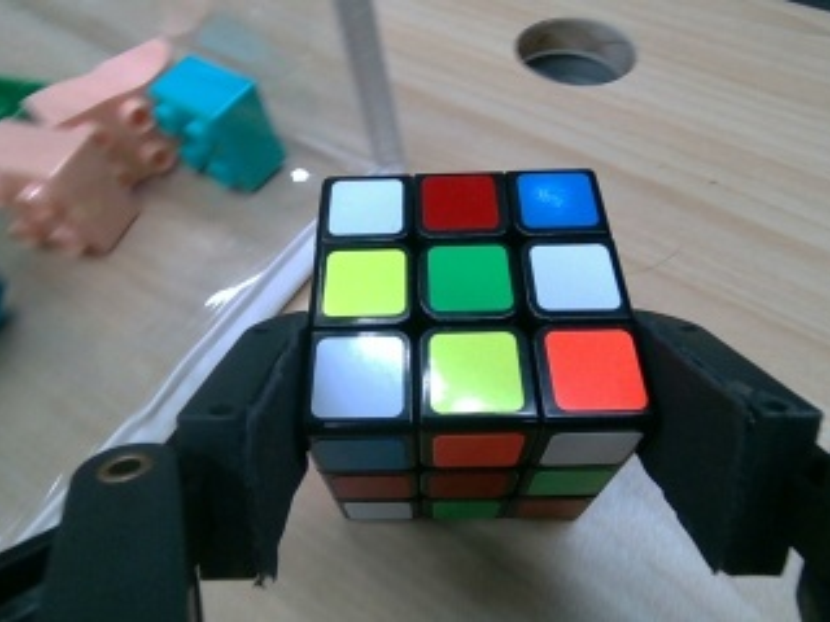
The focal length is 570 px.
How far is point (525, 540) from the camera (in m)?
0.129
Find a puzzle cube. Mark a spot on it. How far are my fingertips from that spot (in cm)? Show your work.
Where the fingertips would meet: pixel (464, 344), depth ~ 11.2 cm
Puzzle cube: pixel (478, 413), depth ~ 7.8 cm
Ahead = object depth - fingertip depth = 7.8 - 11.2 = -3.4 cm
Right of the fingertips ~ -0.1 cm
Down from the fingertips ~ 0.7 cm
Distance = sqrt(ahead**2 + right**2 + down**2) = sqrt((-3.4)**2 + (-0.1)**2 + 0.7**2) = 3.5 cm
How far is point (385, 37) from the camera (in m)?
0.244
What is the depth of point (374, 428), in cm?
7.8
